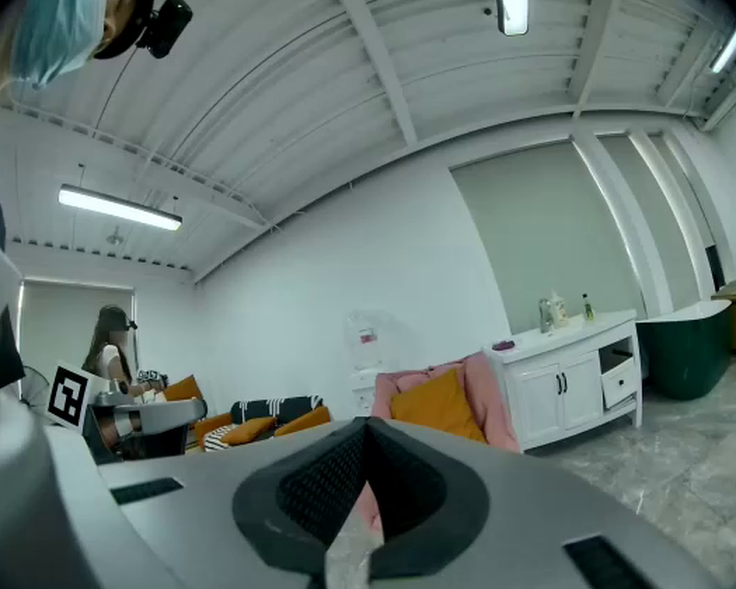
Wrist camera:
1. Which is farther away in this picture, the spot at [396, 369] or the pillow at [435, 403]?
the spot at [396, 369]
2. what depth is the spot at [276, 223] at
8.5 feet
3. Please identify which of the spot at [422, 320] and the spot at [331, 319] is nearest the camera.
the spot at [422, 320]
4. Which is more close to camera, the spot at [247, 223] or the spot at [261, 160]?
the spot at [261, 160]
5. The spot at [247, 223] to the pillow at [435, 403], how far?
8.5 feet
